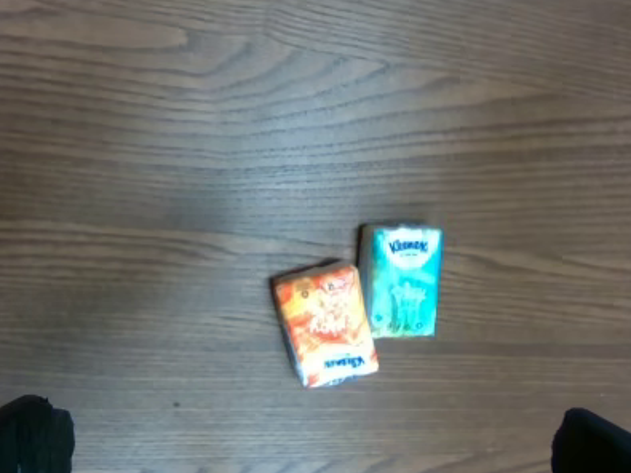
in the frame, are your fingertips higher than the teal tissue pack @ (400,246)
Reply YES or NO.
NO
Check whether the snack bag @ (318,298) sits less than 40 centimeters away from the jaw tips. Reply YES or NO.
YES
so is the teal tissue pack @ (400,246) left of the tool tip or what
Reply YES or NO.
NO
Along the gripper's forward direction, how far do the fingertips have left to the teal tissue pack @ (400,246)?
23.0 centimeters
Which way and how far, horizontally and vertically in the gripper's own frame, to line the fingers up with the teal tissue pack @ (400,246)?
right 5.9 centimeters and down 7.6 centimeters
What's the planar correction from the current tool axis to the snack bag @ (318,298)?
right 0.6 centimeters and down 10.0 centimeters
